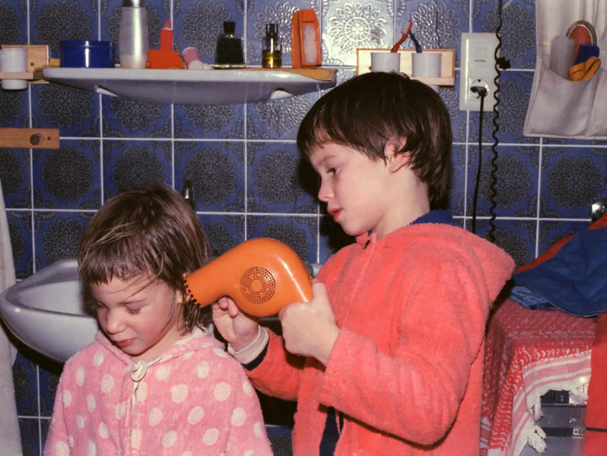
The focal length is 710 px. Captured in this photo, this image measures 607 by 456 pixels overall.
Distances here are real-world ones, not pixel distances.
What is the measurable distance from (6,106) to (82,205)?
37cm

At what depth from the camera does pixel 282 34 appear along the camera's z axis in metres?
2.03

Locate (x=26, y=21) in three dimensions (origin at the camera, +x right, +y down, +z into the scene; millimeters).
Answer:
(-799, -593, 2053)

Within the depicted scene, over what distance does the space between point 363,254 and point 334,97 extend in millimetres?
269

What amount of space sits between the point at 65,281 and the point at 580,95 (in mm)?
1531

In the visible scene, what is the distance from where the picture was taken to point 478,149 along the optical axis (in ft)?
6.77

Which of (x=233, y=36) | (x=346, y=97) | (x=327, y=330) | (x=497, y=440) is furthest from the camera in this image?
(x=233, y=36)

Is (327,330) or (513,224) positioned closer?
(327,330)

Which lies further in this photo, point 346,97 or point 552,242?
point 552,242

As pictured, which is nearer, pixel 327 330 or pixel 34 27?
pixel 327 330

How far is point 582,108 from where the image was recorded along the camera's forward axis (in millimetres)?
2044

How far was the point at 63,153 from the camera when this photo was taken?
2.12m

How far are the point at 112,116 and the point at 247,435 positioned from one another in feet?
3.86

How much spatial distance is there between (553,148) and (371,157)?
1125 mm

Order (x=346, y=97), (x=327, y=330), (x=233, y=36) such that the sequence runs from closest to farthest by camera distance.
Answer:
(x=327, y=330) < (x=346, y=97) < (x=233, y=36)

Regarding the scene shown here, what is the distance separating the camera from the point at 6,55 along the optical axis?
78.8 inches

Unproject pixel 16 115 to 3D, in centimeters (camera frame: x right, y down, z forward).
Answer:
(-85, -33, 212)

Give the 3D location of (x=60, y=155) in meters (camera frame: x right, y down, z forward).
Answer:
(-0.72, -0.22, 2.13)

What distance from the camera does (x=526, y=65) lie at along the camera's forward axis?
203 cm

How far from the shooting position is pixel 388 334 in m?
1.09

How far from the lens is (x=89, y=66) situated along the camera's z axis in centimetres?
193

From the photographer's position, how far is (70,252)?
2.17 meters

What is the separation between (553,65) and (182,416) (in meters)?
1.43
